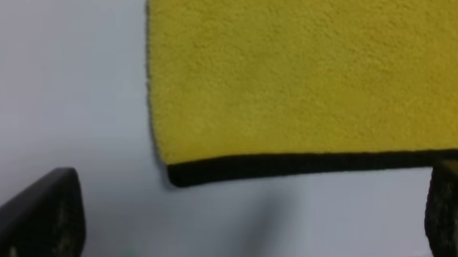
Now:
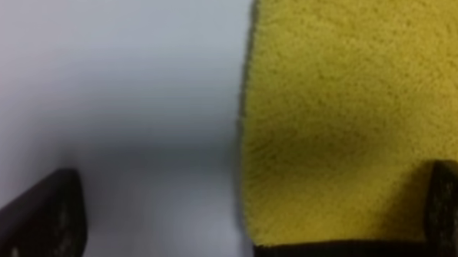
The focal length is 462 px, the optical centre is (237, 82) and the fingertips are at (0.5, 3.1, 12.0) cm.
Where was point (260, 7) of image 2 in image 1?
[149, 4]
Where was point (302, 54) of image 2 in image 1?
[180, 31]
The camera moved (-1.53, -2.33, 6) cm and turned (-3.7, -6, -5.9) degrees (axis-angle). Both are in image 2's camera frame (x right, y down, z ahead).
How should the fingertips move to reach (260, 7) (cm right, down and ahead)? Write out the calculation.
Same point in image 1: (149, 4)
Lens distortion: small
Corrected for the turn = (149, 4) rotated by (3.7, 6, 5.9) degrees = (207, -32)
Shift in x = 207 - 260 = -53 px
Pixels from centre = 207 - 237 = -30 px
Depth = (focal length × move right - pixels from centre × move ahead) / shift = (462 × (-1.53) - (-30) × 6) / (-53) = (-706.86 - (-180)) / (-53) = -526.86 / (-53) = 9.9 cm
Right of the camera = (x - centre x) × depth / focal length = (260 - 237) × 9.9 / 462 = 0.5 cm
Down from the camera = (y - centre y) × depth / focal length = (7 - 82) × 9.9 / 462 = -1.6 cm
From the fingertips = (right, down, depth) - fingertips = (0.5, -1.6, 9.9) - (0.5, 3.1, 12.0) = (0.0, -4.7, -2.1) cm
Would the fingertips close on that exact spot? no
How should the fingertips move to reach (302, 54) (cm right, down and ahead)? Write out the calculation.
Same point in image 1: (180, 31)
Lens distortion: small
Corrected for the turn = (180, 31) rotated by (3.7, 6, 5.9) degrees = (235, -2)
Shift in x = 235 - 302 = -67 px
Pixels from centre = 235 - 237 = -2 px
Depth = (focal length × move right - pixels from centre × move ahead) / shift = (462 × (-1.53) - (-2) × 6) / (-67) = (-706.86 - (-12)) / (-67) = -694.86 / (-67) = 10.4 cm
Right of the camera = (x - centre x) × depth / focal length = (302 - 237) × 10.4 / 462 = 1.5 cm
Down from the camera = (y - centre y) × depth / focal length = (54 - 82) × 10.4 / 462 = -0.6 cm
From the fingertips = (right, down, depth) - fingertips = (1.5, -0.6, 10.4) - (0.5, 3.1, 12.0) = (1.0, -3.7, -1.6) cm
Would the fingertips close on that exact spot? no
